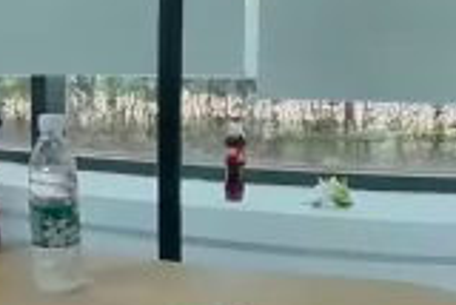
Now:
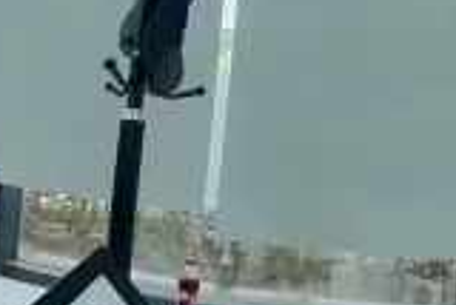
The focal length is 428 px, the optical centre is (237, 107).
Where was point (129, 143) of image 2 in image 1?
out of view
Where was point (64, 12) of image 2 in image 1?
out of view
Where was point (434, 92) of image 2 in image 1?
out of view
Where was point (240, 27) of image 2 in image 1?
out of view
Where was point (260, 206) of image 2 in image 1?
[299, 64]
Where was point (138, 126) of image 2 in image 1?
out of view
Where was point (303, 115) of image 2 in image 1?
out of view
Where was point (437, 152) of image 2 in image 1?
out of view
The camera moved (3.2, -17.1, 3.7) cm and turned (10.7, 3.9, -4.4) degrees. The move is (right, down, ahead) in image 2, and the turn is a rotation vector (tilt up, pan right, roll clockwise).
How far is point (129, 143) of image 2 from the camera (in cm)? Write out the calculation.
Match in image 1: out of view, so can't triangulate
Estimated depth ≈ 79.7 cm
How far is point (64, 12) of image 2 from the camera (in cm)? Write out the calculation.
Match in image 1: out of view, so can't triangulate
Estimated depth ≈ 144.5 cm
